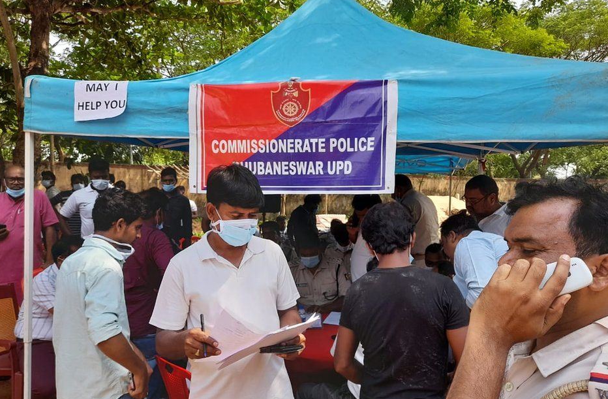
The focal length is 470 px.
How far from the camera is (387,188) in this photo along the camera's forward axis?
9.37ft

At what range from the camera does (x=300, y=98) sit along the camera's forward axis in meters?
2.93

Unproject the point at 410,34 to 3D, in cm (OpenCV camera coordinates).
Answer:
(82, -127, 366)

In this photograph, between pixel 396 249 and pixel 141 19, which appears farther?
pixel 141 19

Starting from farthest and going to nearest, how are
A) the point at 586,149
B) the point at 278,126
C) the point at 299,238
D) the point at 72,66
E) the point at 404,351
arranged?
the point at 586,149, the point at 72,66, the point at 299,238, the point at 278,126, the point at 404,351

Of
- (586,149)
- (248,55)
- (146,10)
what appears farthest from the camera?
(586,149)

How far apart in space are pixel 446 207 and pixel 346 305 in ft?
57.7

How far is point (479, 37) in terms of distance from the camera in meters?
14.4

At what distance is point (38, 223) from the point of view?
4.82 metres

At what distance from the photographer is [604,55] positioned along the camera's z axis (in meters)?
16.4

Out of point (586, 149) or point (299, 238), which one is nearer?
point (299, 238)

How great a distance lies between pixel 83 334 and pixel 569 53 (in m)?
18.5

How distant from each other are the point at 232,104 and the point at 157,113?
0.49 meters

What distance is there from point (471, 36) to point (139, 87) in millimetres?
13588

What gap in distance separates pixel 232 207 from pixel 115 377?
106 centimetres

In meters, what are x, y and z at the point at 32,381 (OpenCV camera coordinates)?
(-1.75, 1.17, 3.05)

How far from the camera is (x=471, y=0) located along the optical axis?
853cm

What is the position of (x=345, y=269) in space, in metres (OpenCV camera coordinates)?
(0.38, 0.63, 4.31)

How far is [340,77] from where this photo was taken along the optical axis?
9.94 feet

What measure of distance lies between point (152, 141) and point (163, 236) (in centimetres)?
176

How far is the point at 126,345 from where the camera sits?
224cm

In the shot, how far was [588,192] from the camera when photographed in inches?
45.3
